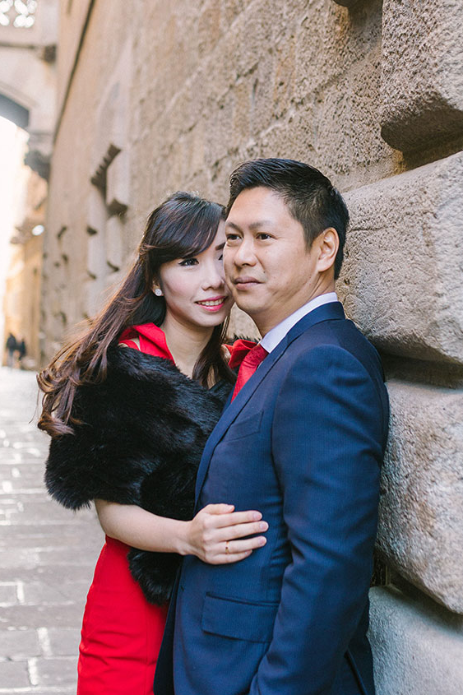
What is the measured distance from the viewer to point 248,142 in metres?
3.06

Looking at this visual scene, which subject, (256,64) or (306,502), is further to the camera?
(256,64)

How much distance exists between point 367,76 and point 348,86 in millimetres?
113

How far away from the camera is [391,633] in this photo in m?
1.62

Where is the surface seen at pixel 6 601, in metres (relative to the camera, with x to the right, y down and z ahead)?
(-1.03, 1.16, 4.25)

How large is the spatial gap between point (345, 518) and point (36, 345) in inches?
977

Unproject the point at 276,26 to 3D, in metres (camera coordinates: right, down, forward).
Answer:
(0.14, -0.97, 2.69)

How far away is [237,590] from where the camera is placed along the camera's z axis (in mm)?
1463

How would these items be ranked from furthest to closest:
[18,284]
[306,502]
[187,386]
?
[18,284], [187,386], [306,502]

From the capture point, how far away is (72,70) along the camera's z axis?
12.7 m

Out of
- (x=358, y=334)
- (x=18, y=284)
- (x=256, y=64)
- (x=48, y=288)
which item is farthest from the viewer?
(x=18, y=284)

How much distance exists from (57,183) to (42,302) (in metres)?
4.36

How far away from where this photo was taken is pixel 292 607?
128 cm

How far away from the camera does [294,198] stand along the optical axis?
5.07 feet

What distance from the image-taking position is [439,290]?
1435 millimetres

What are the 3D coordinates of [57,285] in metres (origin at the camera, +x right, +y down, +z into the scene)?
(-2.75, -0.98, 14.36)

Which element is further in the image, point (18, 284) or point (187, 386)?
point (18, 284)

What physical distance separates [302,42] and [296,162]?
1.02 metres

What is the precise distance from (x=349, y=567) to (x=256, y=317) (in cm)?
51

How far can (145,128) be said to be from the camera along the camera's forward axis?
5.54 meters

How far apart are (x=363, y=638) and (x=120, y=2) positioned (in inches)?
257

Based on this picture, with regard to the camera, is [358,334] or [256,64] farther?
[256,64]

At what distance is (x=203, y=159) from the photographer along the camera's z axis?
3821 millimetres
